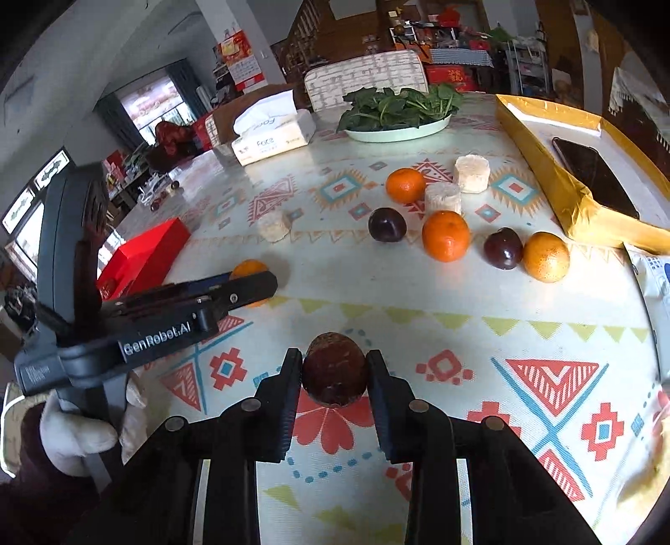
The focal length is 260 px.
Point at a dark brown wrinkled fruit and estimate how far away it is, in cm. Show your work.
Position in the image: (387, 226)
Opposite edges: (368, 224), (406, 224)
Size in pixels = 406 − 368 = 38 px
Physical size ≈ 2.8 cm
Depth = focal length × physical size / size in pixels = 260 × 2.8 / 38 = 19.2 cm
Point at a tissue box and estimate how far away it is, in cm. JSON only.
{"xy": [277, 135], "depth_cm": 37.3}
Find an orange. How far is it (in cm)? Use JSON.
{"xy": [445, 235], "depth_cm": 14.3}
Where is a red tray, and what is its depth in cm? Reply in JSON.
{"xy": [138, 260], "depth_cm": 36.3}
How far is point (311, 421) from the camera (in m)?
0.128
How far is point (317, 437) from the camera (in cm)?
12.1
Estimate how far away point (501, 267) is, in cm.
13.5
